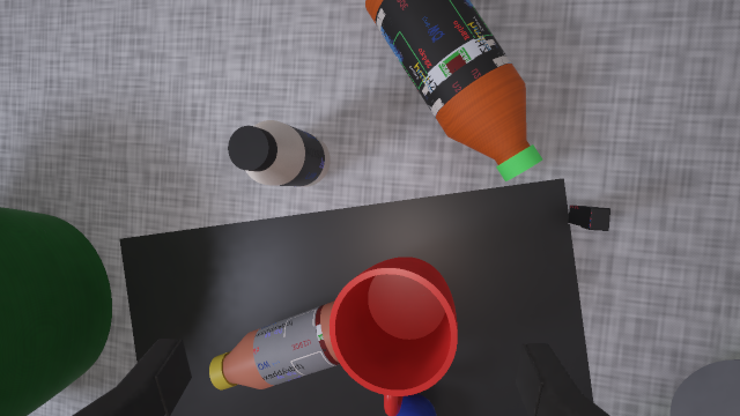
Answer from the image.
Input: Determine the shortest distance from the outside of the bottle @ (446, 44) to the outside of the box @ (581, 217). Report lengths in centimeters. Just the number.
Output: 4.3
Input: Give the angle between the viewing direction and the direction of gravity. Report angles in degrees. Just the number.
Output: 13
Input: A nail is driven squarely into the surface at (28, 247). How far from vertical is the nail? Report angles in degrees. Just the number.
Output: 81
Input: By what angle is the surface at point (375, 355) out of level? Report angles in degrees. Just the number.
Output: 87
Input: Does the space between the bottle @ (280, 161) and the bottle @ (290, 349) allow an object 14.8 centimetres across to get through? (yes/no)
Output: No.
